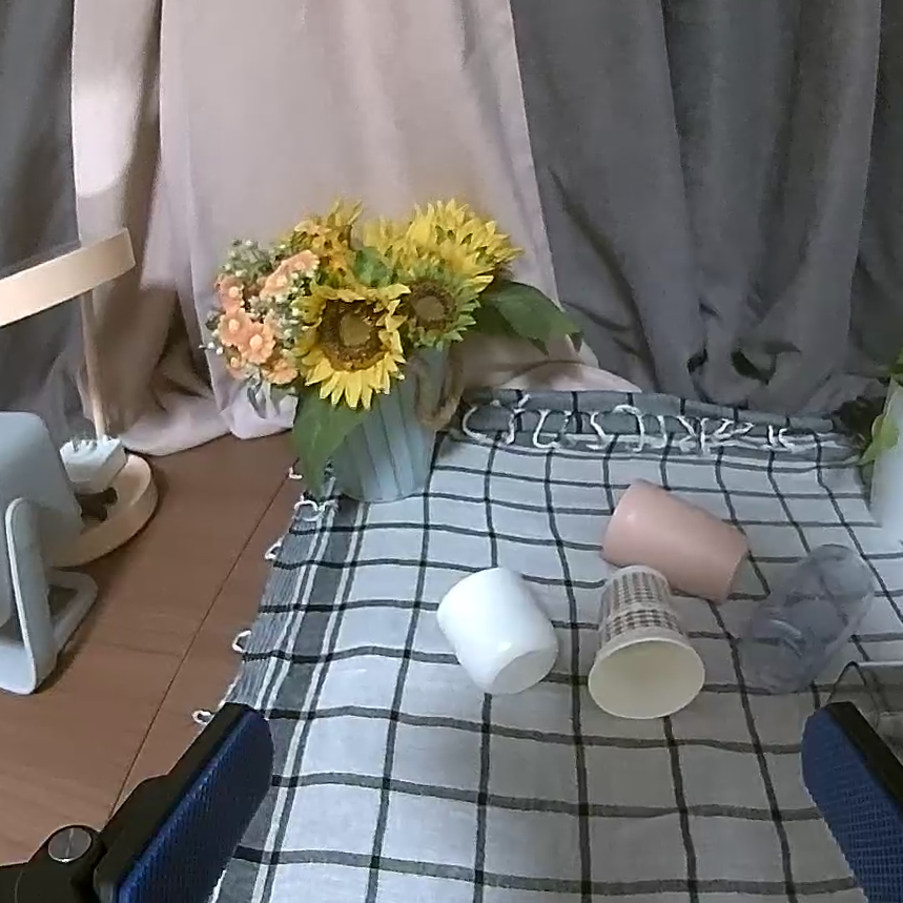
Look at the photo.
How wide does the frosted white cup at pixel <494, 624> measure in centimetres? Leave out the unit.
6.1
